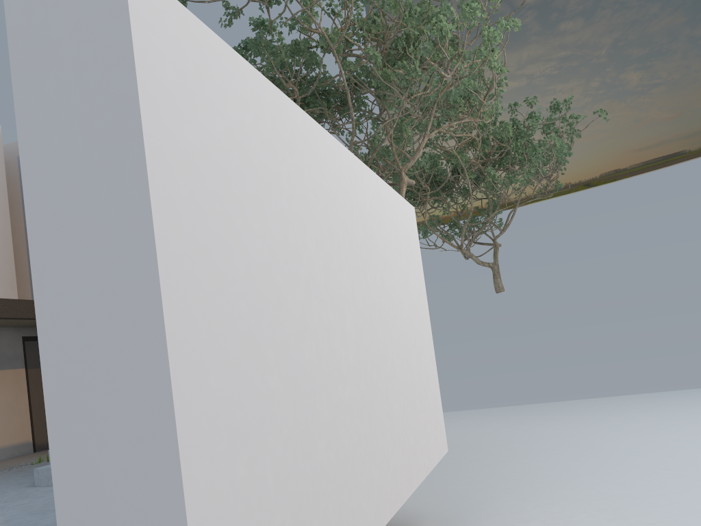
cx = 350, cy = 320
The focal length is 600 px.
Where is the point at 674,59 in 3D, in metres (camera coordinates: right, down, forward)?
(8.44, -6.78, 15.75)

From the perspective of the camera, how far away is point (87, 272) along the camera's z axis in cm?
191

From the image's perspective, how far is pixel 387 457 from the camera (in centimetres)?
382

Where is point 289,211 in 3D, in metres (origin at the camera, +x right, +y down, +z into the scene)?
(-0.29, -0.51, 2.86)

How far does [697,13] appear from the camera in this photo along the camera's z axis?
50.2 ft

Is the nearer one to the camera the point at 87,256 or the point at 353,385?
the point at 87,256

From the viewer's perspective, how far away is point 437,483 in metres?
7.27

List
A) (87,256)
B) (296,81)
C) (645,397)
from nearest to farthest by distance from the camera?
(87,256), (296,81), (645,397)

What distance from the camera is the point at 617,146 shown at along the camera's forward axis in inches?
663

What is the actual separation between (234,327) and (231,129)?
2.66ft

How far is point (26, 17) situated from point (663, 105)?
17.5m

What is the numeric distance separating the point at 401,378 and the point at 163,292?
2819mm

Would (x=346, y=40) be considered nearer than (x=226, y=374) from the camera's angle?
No

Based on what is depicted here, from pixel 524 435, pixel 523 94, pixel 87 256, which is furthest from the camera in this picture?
pixel 523 94

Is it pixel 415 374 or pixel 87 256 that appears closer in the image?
pixel 87 256

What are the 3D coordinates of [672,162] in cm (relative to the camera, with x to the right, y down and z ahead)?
(849, -415, 1593)

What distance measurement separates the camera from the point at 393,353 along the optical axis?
431 cm

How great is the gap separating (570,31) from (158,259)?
19.0m

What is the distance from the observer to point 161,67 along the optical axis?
1993 mm

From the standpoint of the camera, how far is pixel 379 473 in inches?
142

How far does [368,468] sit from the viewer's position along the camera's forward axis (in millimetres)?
3430

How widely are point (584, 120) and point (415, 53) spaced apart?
39.3 feet

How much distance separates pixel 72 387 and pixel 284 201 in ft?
4.31
